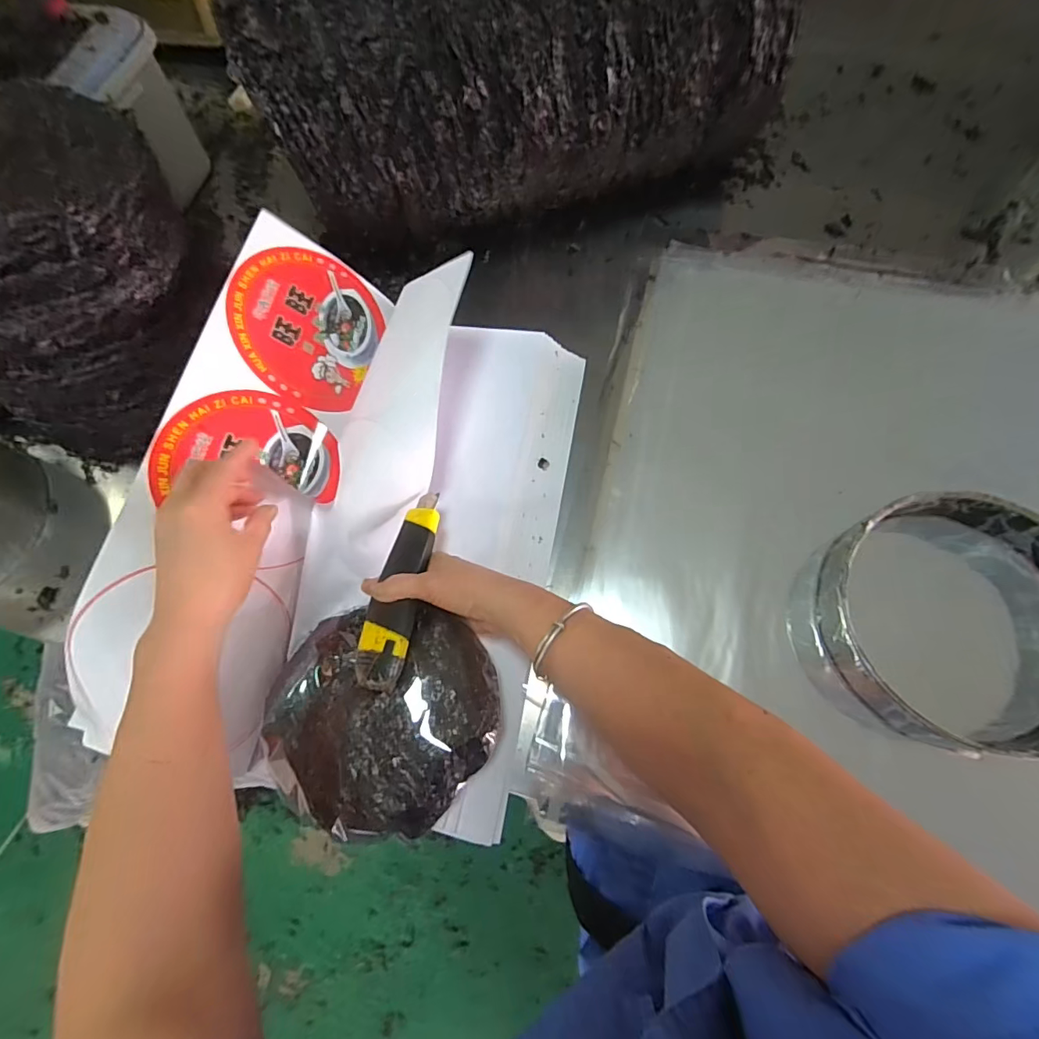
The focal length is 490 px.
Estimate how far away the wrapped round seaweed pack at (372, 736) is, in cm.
35.6
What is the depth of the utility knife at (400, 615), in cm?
38.0
